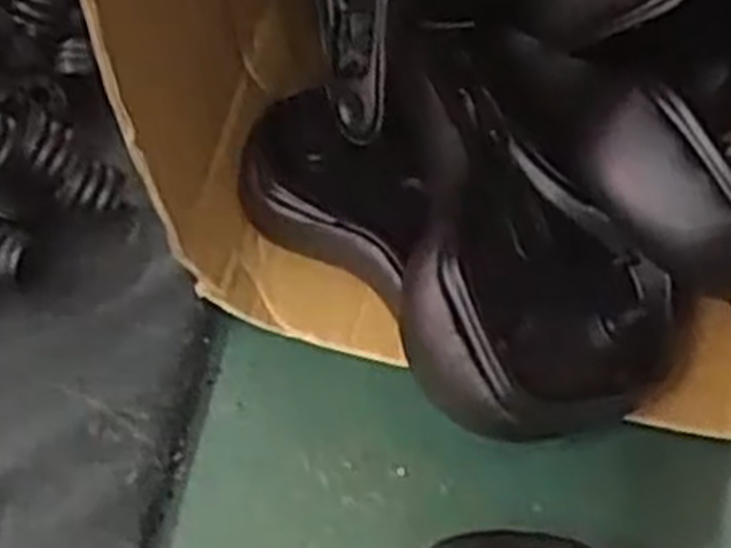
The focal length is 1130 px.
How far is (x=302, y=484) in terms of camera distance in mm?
669

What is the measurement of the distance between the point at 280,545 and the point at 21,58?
37.1 cm

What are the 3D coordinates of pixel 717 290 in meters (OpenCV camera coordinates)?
(0.205, 0.009, 0.663)

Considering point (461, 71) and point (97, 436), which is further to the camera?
point (461, 71)

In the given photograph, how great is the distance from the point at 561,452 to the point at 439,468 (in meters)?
0.075

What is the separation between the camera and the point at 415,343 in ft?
2.078

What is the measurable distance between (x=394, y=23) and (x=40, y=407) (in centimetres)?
40.0

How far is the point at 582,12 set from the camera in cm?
66.2

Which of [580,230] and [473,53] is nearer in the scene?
[580,230]

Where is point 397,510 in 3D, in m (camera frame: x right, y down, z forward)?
(0.019, 0.138, 0.662)

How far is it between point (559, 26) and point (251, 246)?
0.816ft

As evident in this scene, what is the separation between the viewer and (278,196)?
68.8 centimetres

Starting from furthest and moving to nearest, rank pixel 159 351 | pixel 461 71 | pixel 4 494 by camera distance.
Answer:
1. pixel 461 71
2. pixel 159 351
3. pixel 4 494

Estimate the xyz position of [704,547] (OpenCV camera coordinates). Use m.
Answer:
(0.198, 0.160, 0.665)

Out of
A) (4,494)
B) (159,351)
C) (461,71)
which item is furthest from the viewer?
(461,71)

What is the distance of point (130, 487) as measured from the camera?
2.096 ft

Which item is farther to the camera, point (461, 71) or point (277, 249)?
point (461, 71)

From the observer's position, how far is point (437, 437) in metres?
0.678

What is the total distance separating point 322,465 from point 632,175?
247 millimetres

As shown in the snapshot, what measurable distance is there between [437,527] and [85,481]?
203 millimetres

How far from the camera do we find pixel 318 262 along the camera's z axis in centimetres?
72.9

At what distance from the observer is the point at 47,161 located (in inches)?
28.03

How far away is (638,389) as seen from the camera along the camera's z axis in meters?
0.663
